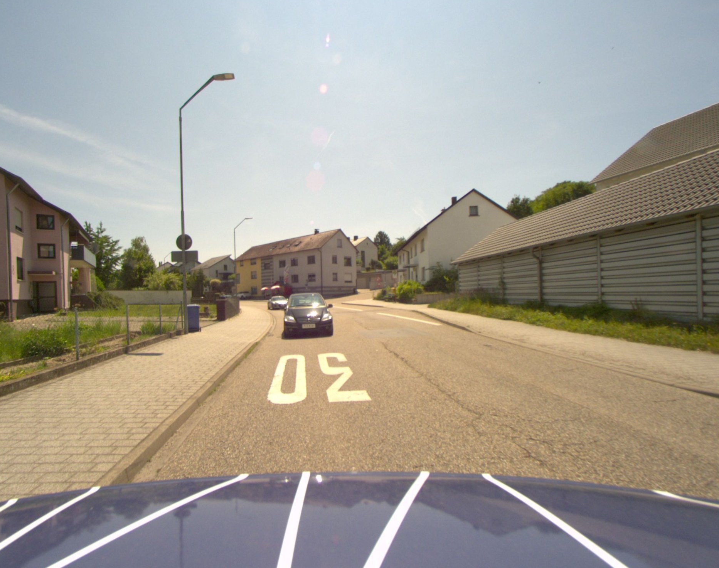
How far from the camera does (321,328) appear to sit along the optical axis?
12949mm

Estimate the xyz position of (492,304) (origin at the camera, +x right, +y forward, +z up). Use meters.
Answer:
(5.98, 17.61, -1.01)

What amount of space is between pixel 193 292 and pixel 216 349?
1401 inches

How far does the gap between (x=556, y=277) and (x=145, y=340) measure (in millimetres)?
14484

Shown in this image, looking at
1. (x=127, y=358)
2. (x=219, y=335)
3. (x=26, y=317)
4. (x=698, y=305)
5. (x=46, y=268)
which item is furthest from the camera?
(x=46, y=268)

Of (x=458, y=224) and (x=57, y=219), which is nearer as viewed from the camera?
(x=57, y=219)

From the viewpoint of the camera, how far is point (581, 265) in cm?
1285

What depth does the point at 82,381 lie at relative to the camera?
18.6 feet

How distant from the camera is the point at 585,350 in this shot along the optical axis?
29.6 ft

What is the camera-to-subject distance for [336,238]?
185 ft

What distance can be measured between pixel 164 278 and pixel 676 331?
43.5 m

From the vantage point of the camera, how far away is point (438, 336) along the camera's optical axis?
12.1 m

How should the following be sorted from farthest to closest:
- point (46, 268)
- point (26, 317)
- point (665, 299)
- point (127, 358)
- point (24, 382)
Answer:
point (46, 268) > point (26, 317) > point (665, 299) > point (127, 358) > point (24, 382)

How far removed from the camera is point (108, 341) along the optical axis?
961 cm

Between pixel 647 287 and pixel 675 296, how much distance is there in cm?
74

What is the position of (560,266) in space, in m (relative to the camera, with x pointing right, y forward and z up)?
(6.98, 13.89, 0.59)

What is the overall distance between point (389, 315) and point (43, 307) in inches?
868

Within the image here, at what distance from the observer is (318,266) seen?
54268 mm

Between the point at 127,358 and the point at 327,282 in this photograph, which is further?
the point at 327,282

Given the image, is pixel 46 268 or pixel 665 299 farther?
pixel 46 268

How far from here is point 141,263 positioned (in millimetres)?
44031

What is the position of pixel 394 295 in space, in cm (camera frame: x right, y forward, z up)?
(285, 3358, -116)

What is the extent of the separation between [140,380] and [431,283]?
27.4 metres
